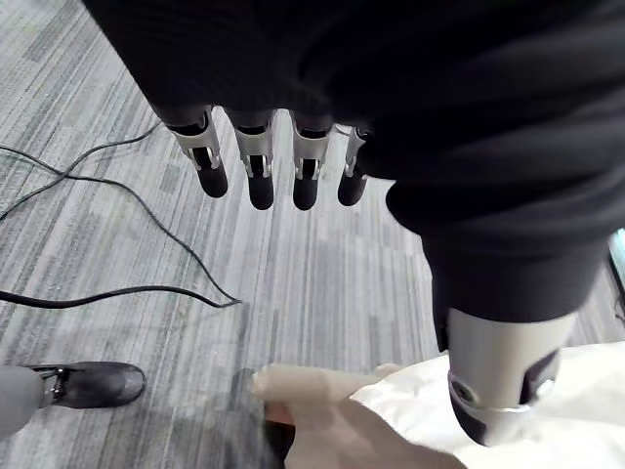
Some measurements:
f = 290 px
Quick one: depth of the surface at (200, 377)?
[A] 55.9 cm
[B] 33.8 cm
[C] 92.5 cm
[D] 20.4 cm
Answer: [A]
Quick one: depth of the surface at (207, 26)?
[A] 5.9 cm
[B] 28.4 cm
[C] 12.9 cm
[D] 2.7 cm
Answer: [A]
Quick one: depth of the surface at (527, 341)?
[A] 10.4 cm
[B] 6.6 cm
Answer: [B]
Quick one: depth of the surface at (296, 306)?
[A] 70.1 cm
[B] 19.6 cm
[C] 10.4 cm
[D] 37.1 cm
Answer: [A]
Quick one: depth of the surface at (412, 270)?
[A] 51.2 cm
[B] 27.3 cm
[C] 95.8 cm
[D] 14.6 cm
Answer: [C]
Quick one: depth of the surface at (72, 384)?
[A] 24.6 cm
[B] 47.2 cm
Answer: [B]
